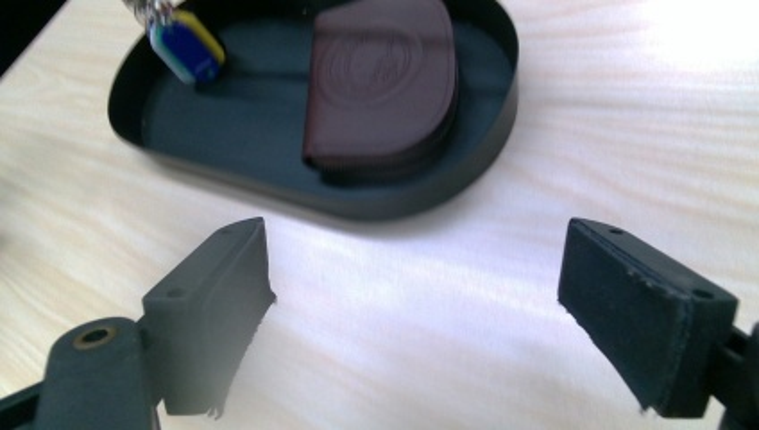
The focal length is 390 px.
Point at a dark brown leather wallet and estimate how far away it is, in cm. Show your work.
Position in the image: (380, 81)
Edges: (308, 82), (455, 92)
Apparent size = √((455 - 308)² + (92 - 82)²) = 147 px
Actual size ≈ 8.3 cm
Distance from the camera = focal length × actual size / apparent size = 390 × 8.3 / 147 = 22.0 cm
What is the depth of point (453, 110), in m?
0.202
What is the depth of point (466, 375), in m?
0.164
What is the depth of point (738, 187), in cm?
16.1
